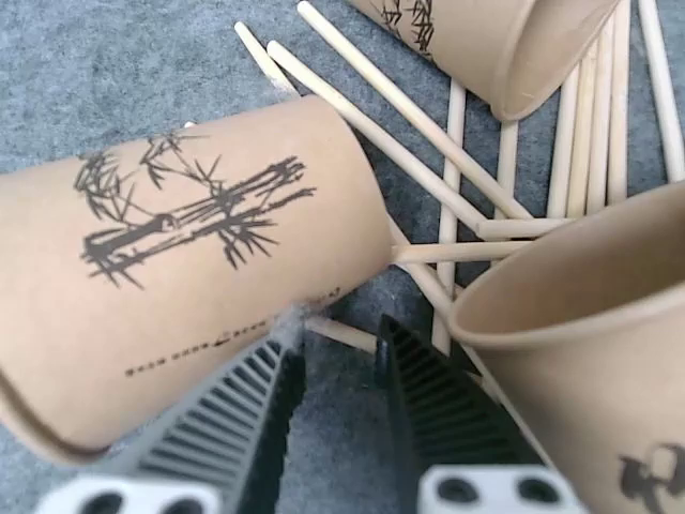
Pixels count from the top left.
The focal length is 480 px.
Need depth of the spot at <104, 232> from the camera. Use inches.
~3.9 inches.

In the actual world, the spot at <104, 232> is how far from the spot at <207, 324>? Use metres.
~0.029 metres.

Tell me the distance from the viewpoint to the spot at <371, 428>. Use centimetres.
~14.8 centimetres.

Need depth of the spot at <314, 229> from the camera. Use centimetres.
~11.4 centimetres.

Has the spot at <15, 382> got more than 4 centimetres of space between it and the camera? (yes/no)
Yes.

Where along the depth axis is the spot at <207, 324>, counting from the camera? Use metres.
~0.108 metres.

